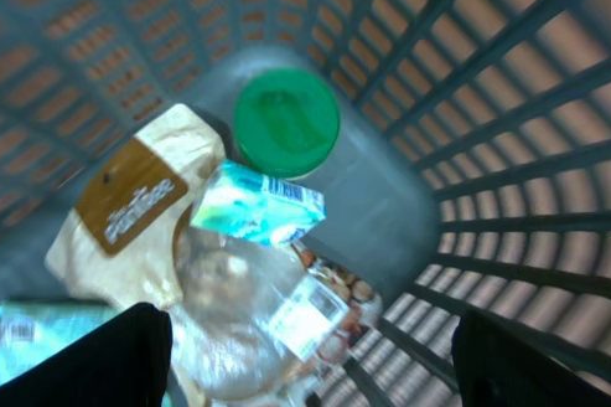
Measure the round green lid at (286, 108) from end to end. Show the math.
Physical size ≈ 6.8 cm
Opposite edges: (286, 70), (286, 176)
Apparent size = 176 − 70 = 106 px
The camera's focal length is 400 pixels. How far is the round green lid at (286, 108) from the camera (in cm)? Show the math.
Distance from the camera = focal length × physical size ÷ apparent size = 400 × 6.8 ÷ 106 = 25.7 cm
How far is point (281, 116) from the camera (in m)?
0.25
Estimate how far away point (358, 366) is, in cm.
27.1
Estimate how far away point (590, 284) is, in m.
0.18
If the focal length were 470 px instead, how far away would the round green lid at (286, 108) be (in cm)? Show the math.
Distance from the camera = focal length × physical size ÷ apparent size = 470 × 6.8 ÷ 106 = 30.2 cm
